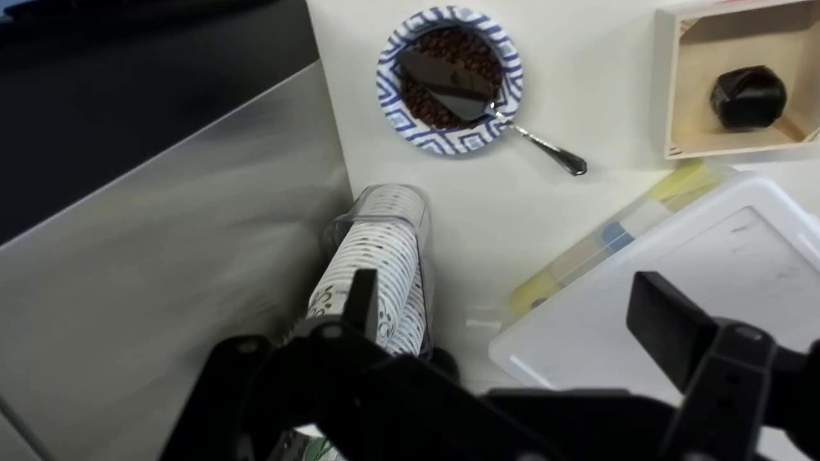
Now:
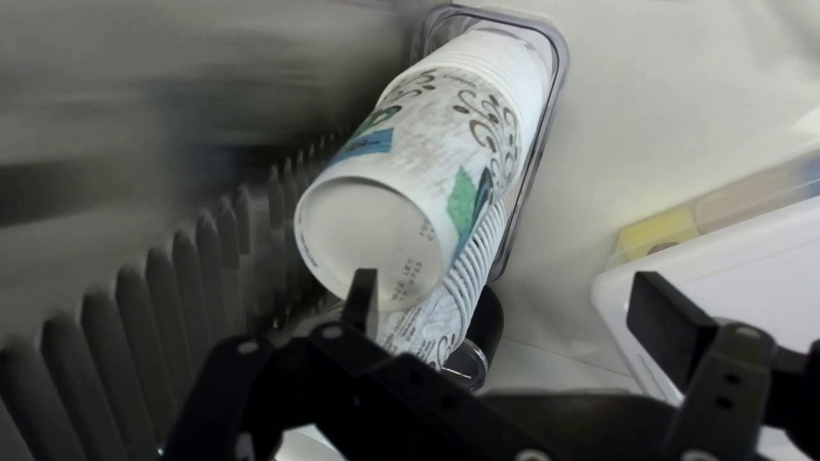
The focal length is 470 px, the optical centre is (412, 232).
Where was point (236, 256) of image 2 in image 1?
hidden
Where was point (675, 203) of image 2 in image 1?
[539, 268]
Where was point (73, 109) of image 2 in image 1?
[176, 415]
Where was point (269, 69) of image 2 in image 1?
[244, 331]
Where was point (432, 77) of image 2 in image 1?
[330, 296]
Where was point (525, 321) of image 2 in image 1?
[478, 367]
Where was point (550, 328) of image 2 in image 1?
[496, 367]
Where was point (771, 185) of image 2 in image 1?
[585, 250]
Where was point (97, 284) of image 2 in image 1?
out of view
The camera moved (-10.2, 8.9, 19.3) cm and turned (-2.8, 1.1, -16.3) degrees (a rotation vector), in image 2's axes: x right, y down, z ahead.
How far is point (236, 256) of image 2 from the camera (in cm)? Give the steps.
Match in image 1: hidden, so can't triangulate
Estimated depth ≈ 20.4 cm
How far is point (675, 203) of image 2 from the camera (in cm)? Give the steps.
Match in image 1: (539, 268)
Lens distortion: small
With the camera's turn undone = (539, 268) rotated by (2.8, -1.1, 16.3) degrees = (517, 278)
Disparity in x = 517 - 675 = -158 px
Pixels from centre = 517 - 412 = 105 px
Depth = (focal length * move right - pixels from centre * move ahead) / disparity = (470 * (-10.2) - 105 * 19.3) / (-158) = (-4794 - 2026.5) / (-158) = -6820.5 / (-158) = 43.2 cm
